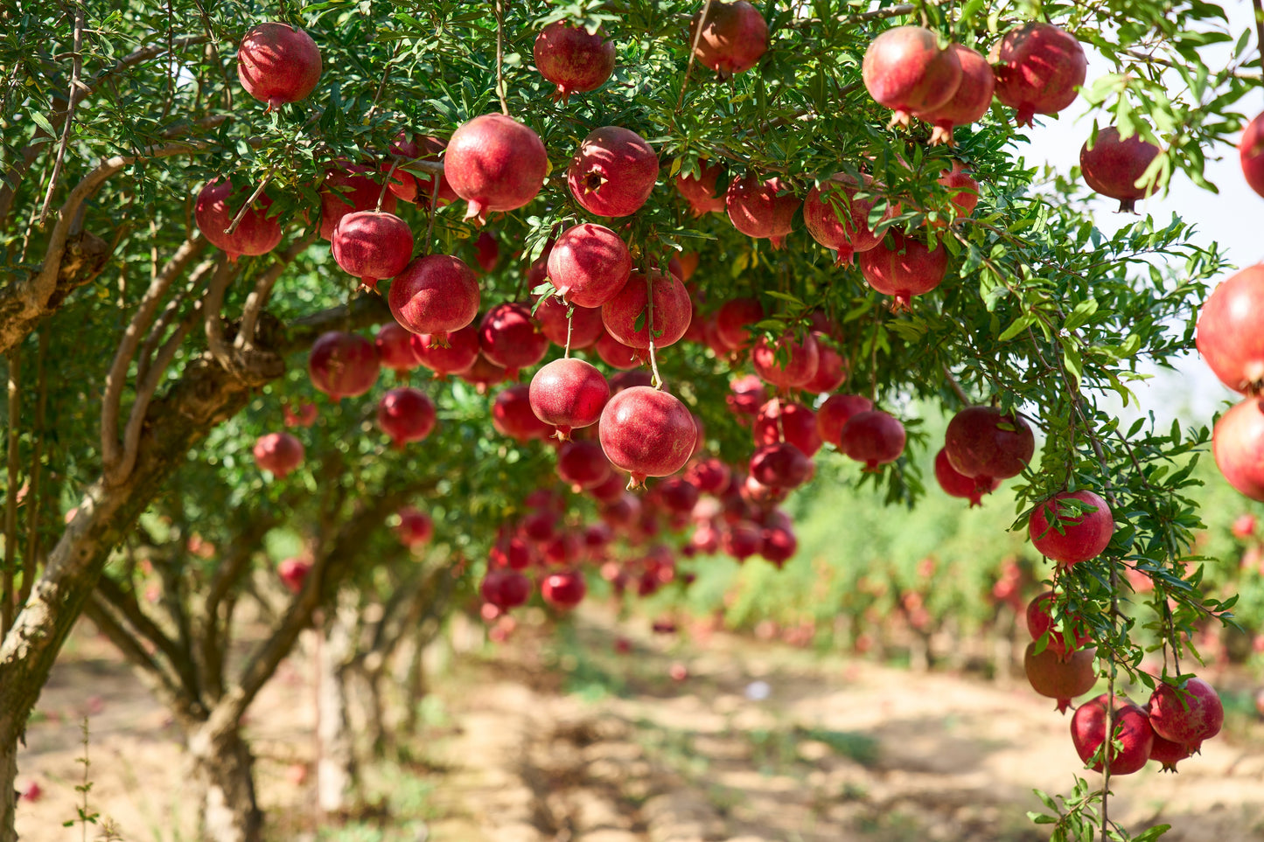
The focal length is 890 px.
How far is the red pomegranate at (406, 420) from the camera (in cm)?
271.1
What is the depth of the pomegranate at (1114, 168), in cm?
154.0
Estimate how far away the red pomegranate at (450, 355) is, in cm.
212.3
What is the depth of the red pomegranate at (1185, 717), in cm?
168.6
